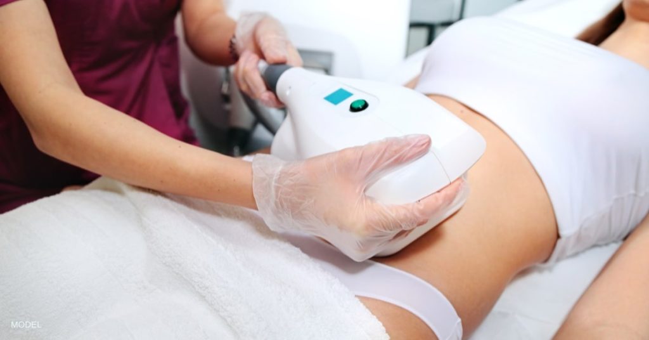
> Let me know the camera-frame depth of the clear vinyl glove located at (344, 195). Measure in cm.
60.7 cm
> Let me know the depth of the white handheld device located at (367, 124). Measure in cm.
62.7 cm
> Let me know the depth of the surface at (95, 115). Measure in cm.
66.8 cm
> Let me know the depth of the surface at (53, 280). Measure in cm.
62.1 cm
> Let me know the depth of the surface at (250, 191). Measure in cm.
65.6 cm
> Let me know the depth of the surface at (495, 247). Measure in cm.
72.1 cm
